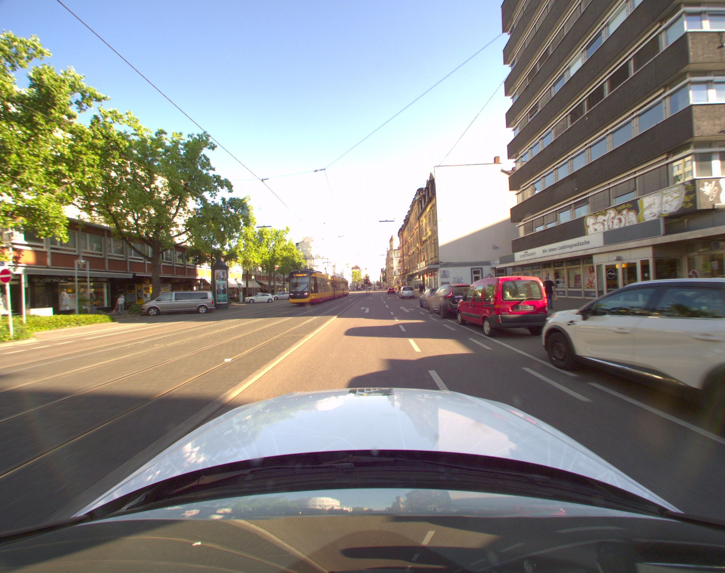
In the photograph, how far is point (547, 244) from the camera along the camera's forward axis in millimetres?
20628

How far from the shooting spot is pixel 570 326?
15.6 feet

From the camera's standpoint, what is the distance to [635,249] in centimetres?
1303

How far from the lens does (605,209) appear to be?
50.5ft

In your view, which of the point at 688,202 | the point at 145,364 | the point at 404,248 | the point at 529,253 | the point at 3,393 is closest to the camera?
the point at 3,393

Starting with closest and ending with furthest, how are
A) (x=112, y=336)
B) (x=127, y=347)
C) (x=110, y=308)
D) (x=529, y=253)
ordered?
(x=127, y=347), (x=112, y=336), (x=529, y=253), (x=110, y=308)

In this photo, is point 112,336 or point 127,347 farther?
point 112,336

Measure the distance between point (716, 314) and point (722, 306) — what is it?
129 millimetres

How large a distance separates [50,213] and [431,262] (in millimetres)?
34656

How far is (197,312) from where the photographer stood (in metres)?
23.3

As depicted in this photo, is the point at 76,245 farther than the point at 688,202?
Yes

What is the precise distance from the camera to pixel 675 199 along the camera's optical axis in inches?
464

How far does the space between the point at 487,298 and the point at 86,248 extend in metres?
32.1

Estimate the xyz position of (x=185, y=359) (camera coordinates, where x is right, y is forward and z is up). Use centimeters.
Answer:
(-461, 689, -187)

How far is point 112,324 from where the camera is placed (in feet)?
57.8

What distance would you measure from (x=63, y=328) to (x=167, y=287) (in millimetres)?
23438

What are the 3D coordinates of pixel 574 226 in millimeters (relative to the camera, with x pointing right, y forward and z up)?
(13540, 17714, 3758)

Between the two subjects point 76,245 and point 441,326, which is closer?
point 441,326

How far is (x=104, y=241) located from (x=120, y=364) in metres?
26.4

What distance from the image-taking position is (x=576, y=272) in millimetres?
19419

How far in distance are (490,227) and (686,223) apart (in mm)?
20985

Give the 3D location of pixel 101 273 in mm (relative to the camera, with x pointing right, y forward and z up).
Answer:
(-24213, 24671, 994)

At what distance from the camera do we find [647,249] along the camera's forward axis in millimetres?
12491
